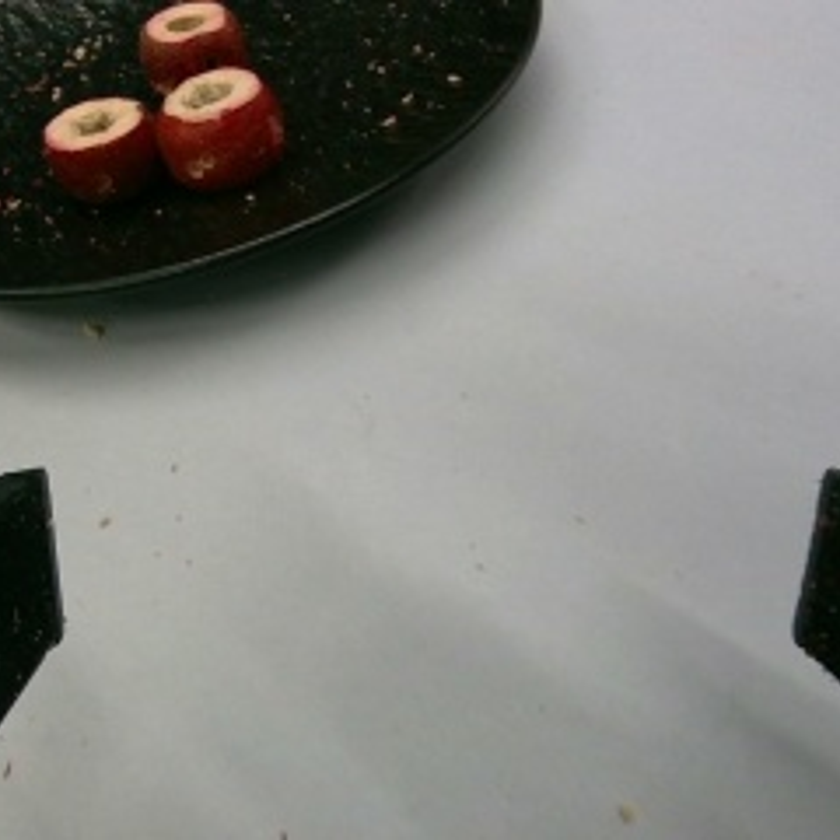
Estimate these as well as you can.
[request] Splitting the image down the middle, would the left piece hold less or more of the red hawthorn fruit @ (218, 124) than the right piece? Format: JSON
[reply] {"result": "more"}
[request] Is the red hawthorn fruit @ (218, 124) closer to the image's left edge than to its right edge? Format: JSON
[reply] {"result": "yes"}
